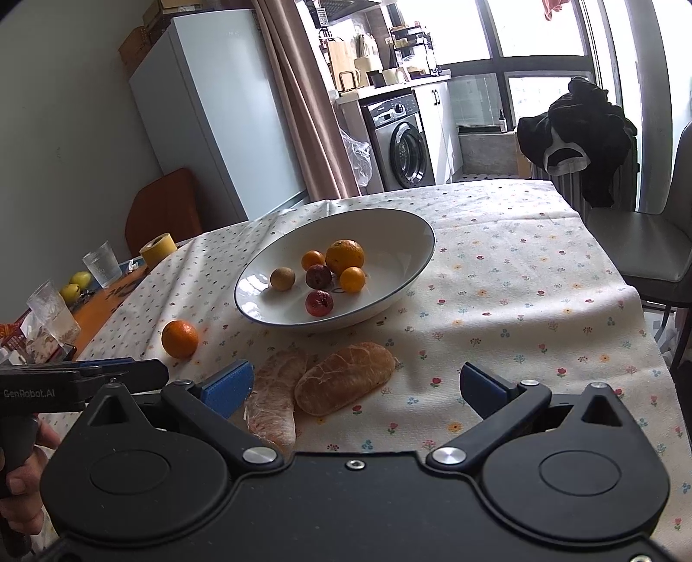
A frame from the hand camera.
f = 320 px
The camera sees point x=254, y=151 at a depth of 1.09 m.
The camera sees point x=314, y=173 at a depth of 1.30 m.
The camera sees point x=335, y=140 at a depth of 1.31 m.
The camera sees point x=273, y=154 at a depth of 1.16 m.
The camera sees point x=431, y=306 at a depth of 0.27 m.
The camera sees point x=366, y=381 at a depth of 0.22 m.
